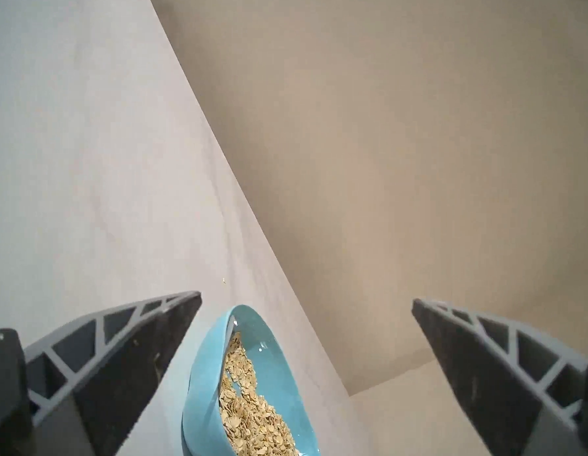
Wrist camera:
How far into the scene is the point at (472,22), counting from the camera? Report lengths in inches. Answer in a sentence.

Seen from the camera, the point at (472,22) lies at a depth of 34.9 inches.

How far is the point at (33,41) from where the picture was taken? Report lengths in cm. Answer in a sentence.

The distance between the lens and the point at (33,41) is 23.1 centimeters.

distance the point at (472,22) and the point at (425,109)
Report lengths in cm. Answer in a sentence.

As the crow flies, the point at (472,22) to the point at (425,109) is 31.9 centimeters.

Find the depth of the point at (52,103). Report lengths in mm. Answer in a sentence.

The distance between the lens and the point at (52,103) is 238 millimeters.

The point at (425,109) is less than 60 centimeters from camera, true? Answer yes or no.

no

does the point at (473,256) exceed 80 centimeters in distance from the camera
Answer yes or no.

yes

